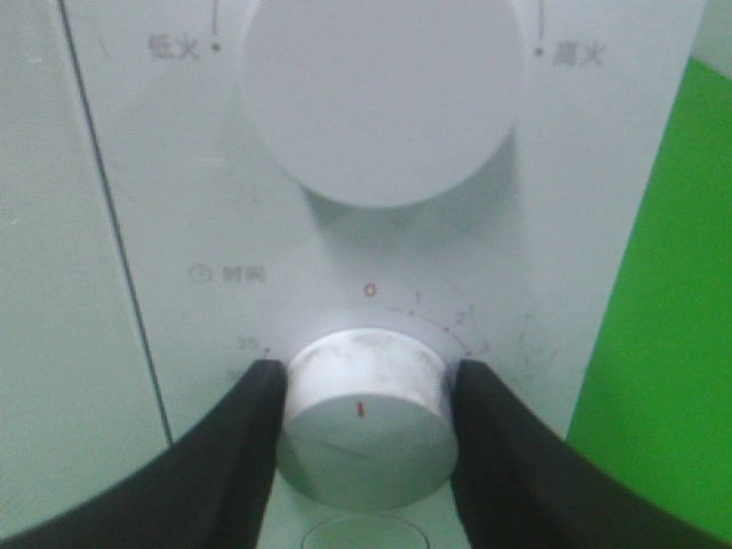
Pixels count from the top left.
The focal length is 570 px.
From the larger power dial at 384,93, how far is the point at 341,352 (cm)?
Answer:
~5.5 cm
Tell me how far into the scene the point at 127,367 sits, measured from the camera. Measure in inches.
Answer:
Approximately 4.7 in.
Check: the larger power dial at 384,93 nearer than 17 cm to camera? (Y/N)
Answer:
Y
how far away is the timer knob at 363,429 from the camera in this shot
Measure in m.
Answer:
The camera is 0.107 m from the timer knob at 363,429.
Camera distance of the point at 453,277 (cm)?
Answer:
I'd say 10.8 cm.
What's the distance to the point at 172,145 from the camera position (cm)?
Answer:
I'd say 9.4 cm.
